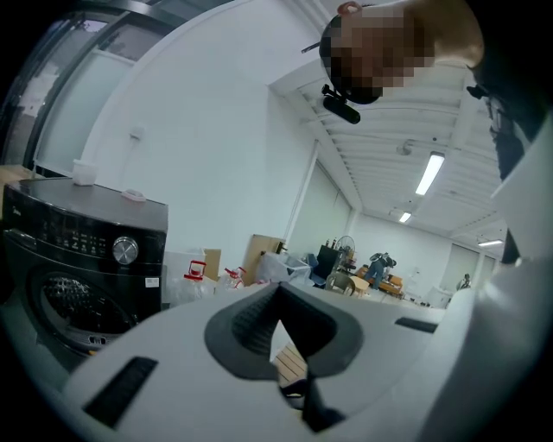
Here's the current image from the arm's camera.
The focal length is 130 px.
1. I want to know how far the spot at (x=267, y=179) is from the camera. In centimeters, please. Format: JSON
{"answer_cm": 143}
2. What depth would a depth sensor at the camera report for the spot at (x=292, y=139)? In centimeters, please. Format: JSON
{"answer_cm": 153}
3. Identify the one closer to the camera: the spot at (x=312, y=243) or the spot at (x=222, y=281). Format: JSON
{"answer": "spot at (x=222, y=281)"}
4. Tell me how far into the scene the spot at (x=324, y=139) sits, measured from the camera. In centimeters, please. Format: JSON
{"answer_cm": 189}
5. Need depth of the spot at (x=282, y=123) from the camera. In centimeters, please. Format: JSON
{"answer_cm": 136}
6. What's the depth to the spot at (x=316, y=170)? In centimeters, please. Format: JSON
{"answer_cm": 232}
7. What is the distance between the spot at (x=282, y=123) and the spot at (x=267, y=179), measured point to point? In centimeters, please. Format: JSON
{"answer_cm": 73}
